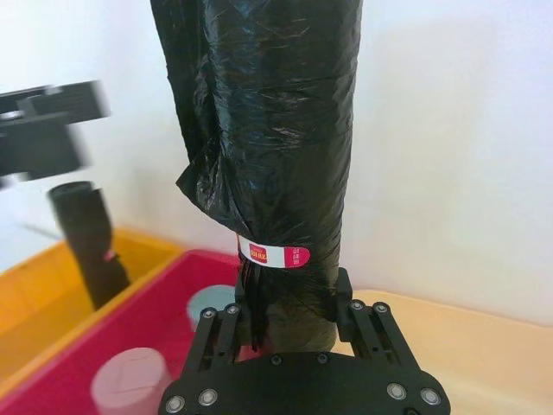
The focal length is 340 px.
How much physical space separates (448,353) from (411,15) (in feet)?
0.906

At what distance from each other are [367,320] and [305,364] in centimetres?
4.3

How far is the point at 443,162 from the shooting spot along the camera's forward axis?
0.258 m

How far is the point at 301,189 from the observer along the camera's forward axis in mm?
110

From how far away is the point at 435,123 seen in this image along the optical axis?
0.250 metres

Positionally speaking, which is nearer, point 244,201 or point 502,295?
point 244,201

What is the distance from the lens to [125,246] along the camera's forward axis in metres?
0.451

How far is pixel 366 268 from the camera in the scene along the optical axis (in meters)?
0.342

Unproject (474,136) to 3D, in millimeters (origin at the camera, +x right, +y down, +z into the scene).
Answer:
(139, -51, 239)

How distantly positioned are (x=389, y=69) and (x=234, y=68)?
0.652 feet

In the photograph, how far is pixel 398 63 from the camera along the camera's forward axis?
0.247 m

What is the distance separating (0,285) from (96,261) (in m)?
0.131

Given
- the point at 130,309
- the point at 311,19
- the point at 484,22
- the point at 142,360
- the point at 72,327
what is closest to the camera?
the point at 311,19

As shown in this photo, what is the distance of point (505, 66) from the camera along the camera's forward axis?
0.213 meters

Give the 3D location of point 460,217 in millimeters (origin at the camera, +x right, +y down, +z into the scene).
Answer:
(145, 8, 267)

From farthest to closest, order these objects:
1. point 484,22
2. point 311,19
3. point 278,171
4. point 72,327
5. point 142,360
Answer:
1. point 72,327
2. point 142,360
3. point 484,22
4. point 278,171
5. point 311,19

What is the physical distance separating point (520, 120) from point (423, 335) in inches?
7.66

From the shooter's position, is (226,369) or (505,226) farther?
(505,226)

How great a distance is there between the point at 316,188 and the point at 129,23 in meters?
0.345

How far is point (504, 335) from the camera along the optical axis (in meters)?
0.272

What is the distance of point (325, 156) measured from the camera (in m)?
0.105

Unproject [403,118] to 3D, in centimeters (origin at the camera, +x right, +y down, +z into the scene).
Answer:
(9.7, -6.9, 26.2)
